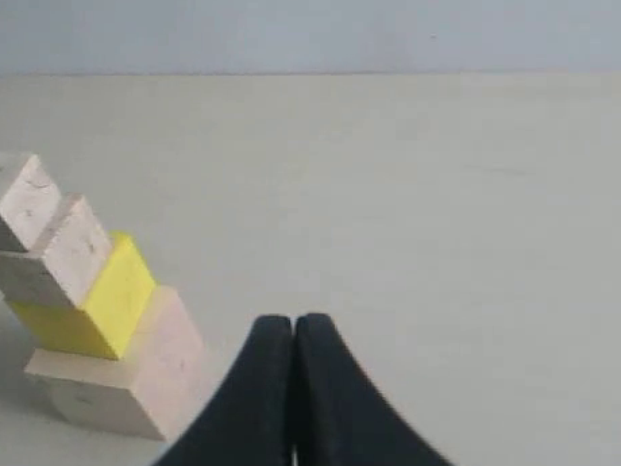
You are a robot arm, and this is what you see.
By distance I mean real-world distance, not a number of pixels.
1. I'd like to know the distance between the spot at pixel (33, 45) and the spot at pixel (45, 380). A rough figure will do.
Best guess: 21 in.
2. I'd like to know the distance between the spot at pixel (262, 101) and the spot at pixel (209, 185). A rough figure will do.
Best guess: 5 in.
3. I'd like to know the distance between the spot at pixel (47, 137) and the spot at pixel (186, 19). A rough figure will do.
Best guess: 8 in.
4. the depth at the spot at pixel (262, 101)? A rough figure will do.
Estimated at 29 in.
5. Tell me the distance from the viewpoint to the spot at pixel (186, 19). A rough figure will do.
The camera is 29 in from the spot at pixel (186, 19).
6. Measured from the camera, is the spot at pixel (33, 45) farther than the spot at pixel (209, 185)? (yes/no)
Yes.
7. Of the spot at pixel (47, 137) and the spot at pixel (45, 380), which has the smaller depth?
The spot at pixel (45, 380) is closer.
